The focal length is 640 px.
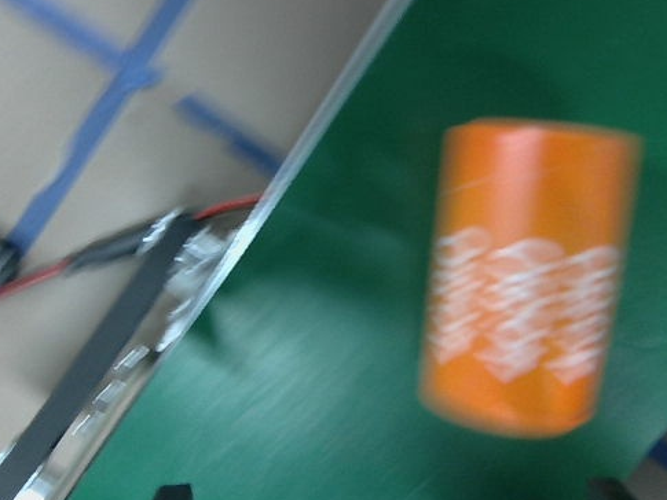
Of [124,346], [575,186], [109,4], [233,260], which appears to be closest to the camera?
[575,186]

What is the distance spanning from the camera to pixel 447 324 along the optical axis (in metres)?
0.19

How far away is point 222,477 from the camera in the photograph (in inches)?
8.22

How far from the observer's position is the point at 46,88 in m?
0.26

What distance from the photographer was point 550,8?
7.43 inches

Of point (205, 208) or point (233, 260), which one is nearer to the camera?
point (233, 260)

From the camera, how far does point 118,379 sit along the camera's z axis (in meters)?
0.21

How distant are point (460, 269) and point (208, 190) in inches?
4.75

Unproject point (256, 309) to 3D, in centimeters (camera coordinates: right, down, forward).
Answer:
(-2.4, 1.9, 20.0)

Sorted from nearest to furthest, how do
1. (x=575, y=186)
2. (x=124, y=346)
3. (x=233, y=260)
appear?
1. (x=575, y=186)
2. (x=233, y=260)
3. (x=124, y=346)

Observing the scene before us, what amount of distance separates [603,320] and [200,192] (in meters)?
0.16

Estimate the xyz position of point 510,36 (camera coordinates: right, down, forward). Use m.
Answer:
(0.052, -0.063, 0.190)

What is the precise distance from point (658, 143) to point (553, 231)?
0.05 metres

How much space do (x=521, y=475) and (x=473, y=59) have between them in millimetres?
136

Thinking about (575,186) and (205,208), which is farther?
(205,208)

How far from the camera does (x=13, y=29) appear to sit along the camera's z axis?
0.825ft

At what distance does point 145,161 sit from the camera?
0.859 ft

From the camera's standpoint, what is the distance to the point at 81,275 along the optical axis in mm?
268

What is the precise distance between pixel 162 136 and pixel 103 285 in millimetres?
68

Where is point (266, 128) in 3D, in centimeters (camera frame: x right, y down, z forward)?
(-2.7, -5.0, 26.2)

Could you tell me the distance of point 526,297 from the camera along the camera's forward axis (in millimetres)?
180

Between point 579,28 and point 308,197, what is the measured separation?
0.310ft

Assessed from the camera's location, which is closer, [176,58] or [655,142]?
[655,142]
